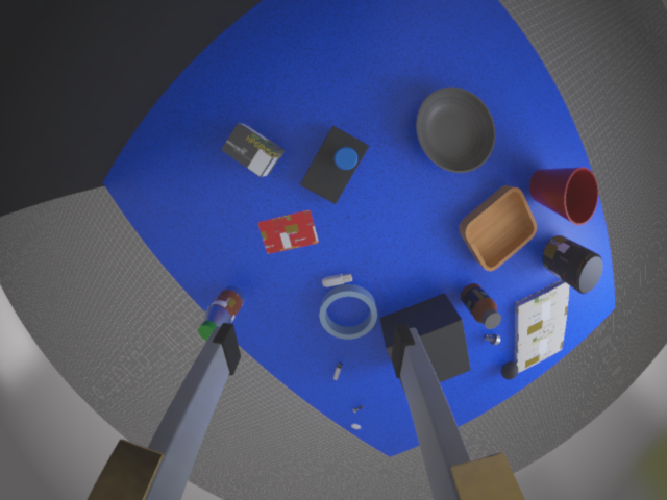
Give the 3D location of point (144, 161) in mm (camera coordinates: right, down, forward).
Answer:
(-334, -155, 384)

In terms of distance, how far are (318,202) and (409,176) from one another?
14.1cm

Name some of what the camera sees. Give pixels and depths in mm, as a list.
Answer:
- plug [337,279]: 427 mm
- bowl [455,129]: 351 mm
- cylinder [345,158]: 284 mm
- bottle [221,310]: 382 mm
- box [325,168]: 363 mm
- card [288,231]: 417 mm

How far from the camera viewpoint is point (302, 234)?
1.371 feet

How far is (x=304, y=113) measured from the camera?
358mm

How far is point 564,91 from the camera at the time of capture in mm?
1013

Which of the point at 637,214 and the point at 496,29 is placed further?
the point at 637,214

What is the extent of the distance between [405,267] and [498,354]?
12.72 inches

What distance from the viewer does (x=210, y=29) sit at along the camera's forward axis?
28.4cm

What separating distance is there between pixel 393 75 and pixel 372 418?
695 millimetres

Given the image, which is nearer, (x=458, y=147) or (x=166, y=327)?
(x=458, y=147)

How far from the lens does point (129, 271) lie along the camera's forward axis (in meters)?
1.504

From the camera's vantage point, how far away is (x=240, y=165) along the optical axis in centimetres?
38.5

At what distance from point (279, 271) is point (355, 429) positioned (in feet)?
1.518

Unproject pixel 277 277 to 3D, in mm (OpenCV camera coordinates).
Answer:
(-93, 46, 445)

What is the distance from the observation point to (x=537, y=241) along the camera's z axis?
405 millimetres

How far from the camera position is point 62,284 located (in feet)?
5.277

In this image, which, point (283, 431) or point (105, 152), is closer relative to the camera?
point (105, 152)
